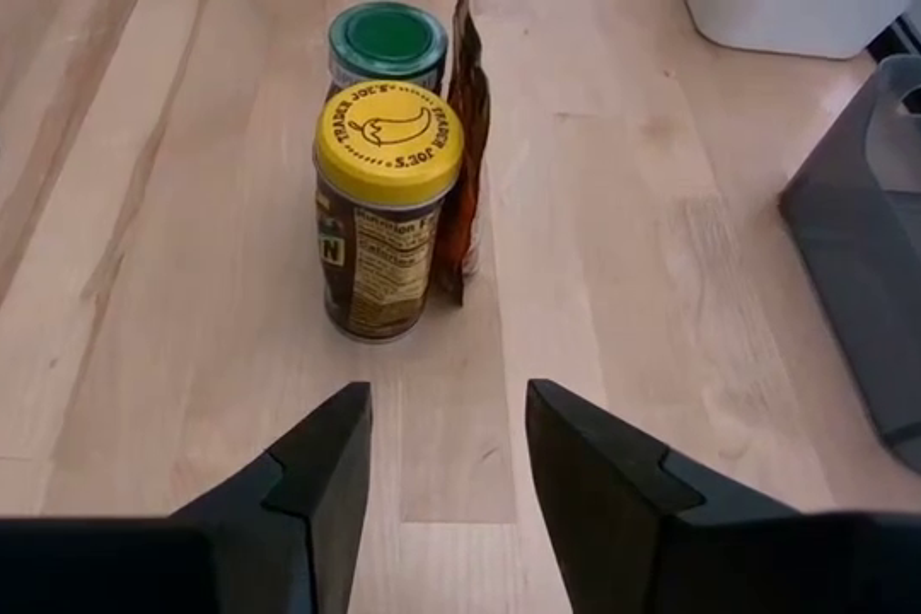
which is farther from the gripper fingertips, the yellow-lidded jar at pixel <388, 205> or the green-lidded jar at pixel <388, 43>?

green-lidded jar

which way do i move the gripper sideways to get away from the orange-brown packet?

left

On the screen, to get to the orange-brown packet, which vertical direction does the green-lidded jar at pixel <388, 43> need to take?

down

